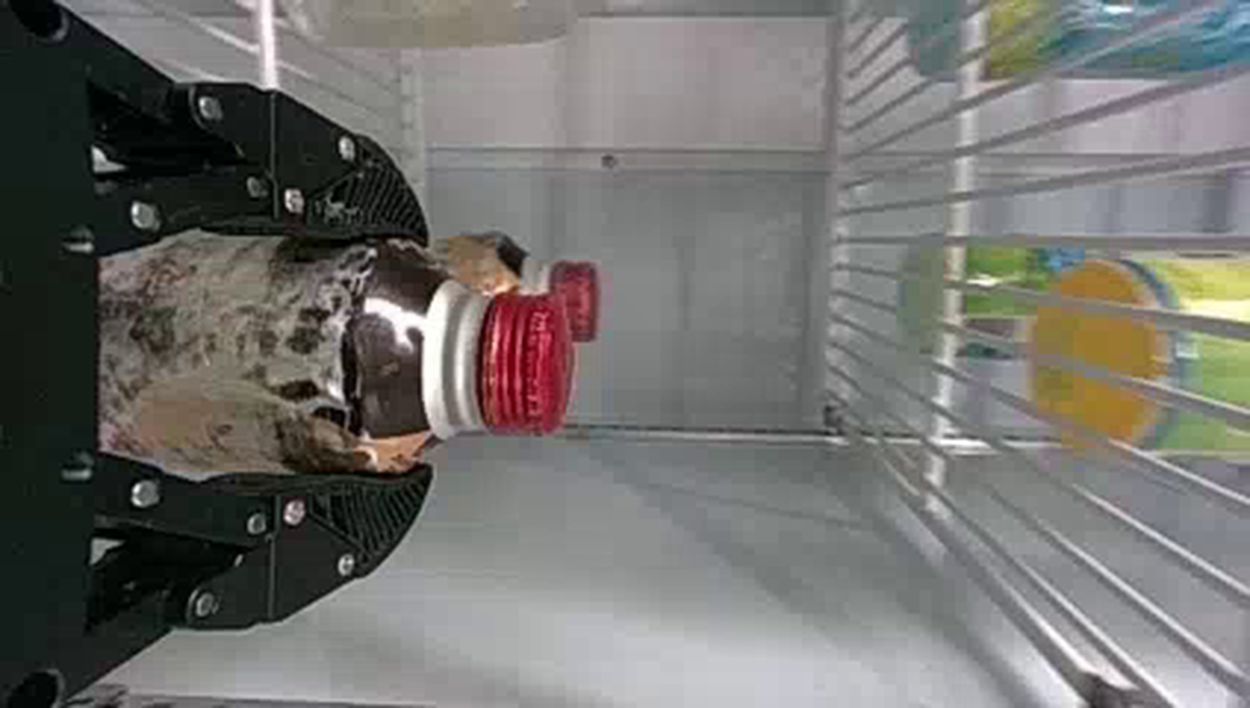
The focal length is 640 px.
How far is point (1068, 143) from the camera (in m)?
0.412
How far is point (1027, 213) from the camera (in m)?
0.441
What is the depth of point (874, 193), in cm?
40.8
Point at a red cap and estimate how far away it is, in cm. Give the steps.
Position in the image: (526, 343)
Edge pixels: (526, 296), (526, 432)
Apparent size = 432 − 296 = 136 px
True size ≈ 3.6 cm
Depth = focal length × true size / apparent size = 640 × 3.6 / 136 = 16.9 cm
